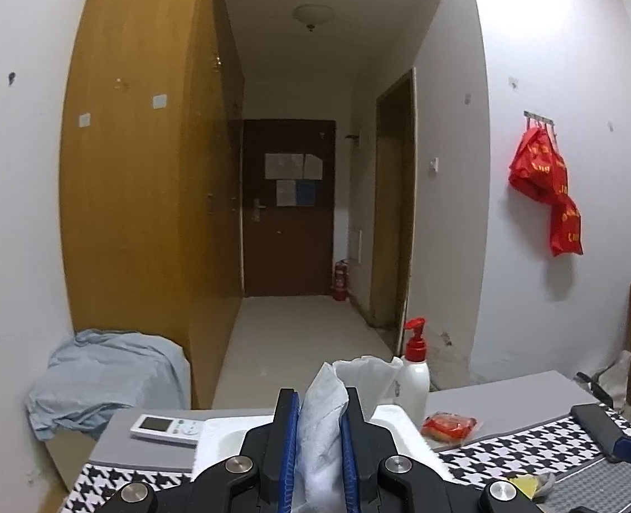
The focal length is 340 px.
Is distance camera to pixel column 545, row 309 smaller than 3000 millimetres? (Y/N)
Y.
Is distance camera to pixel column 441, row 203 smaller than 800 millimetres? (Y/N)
N.
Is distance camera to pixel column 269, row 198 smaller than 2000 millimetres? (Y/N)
N.
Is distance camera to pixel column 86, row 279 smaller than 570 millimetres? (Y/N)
N.
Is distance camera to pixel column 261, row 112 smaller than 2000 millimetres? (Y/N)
N.
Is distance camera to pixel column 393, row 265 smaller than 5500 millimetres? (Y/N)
Y.
